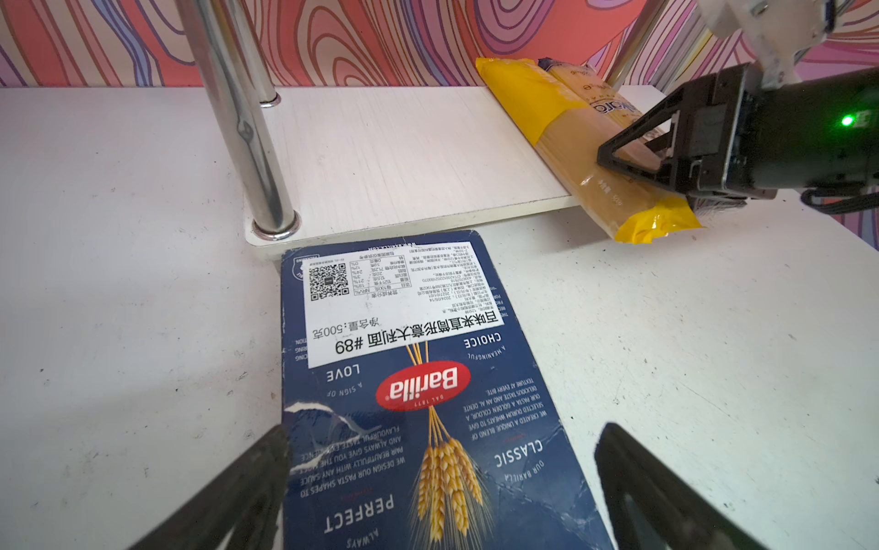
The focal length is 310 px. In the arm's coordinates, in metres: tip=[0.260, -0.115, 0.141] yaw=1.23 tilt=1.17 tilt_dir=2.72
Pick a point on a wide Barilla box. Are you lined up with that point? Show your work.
Wide Barilla box: at (418, 381)
Going straight down, the gripper lands at: (417, 475)
Gap right in the image: about -0.002 m
Gap up in the image: about 0.039 m
Image right, in the arm's axes = (cos(yaw), sin(yaw)) = (cos(1.23), sin(1.23)) = (0.334, 0.942)
Image up, in the arm's axes = (-sin(yaw), cos(yaw)) = (-0.942, 0.334)
Move = gap right * image right + gap up * image up = -0.002 * (0.334, 0.942) + 0.039 * (-0.942, 0.334) = (-0.037, 0.011) m
Target = tip + move = (0.260, -0.115) + (-0.037, 0.011) = (0.223, -0.104) m
Distance to move = sqrt((-0.037)^2 + 0.011^2) = 0.039 m
Lined up (within 0.02 m)? 0.039 >= 0.02, so no
